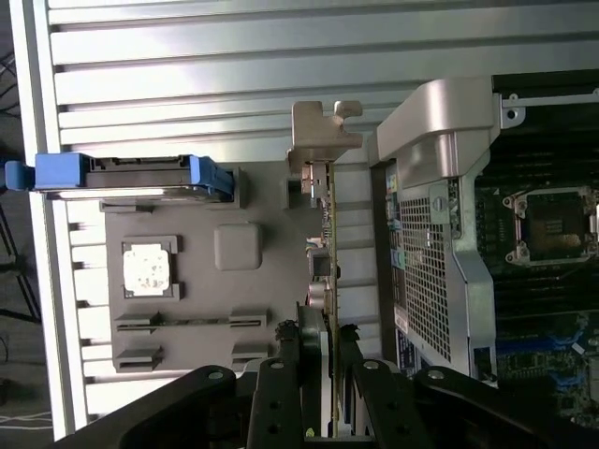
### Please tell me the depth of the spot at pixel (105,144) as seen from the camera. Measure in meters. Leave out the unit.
0.373

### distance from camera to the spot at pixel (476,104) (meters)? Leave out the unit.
0.208

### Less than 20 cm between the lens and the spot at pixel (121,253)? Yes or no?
No

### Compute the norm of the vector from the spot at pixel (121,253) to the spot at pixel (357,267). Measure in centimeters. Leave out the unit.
23.8

